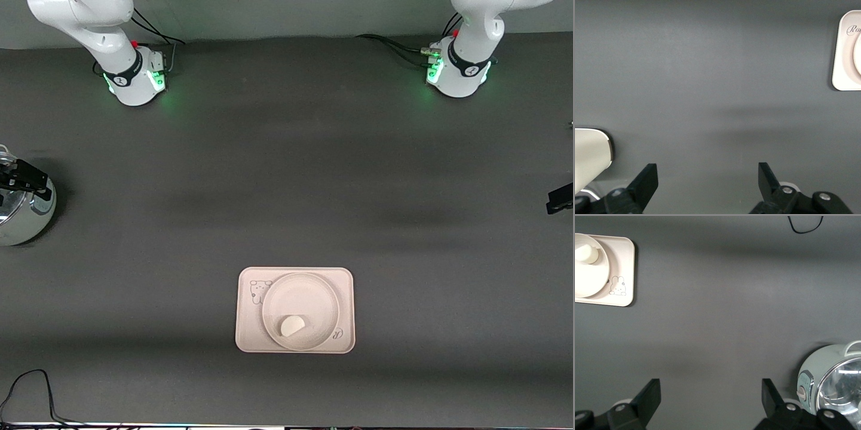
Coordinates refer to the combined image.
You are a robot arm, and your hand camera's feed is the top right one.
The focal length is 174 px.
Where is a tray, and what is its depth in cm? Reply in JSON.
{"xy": [843, 62], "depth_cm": 50.8}
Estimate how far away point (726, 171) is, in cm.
57.5
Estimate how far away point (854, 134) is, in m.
0.56
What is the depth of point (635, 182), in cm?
12.0
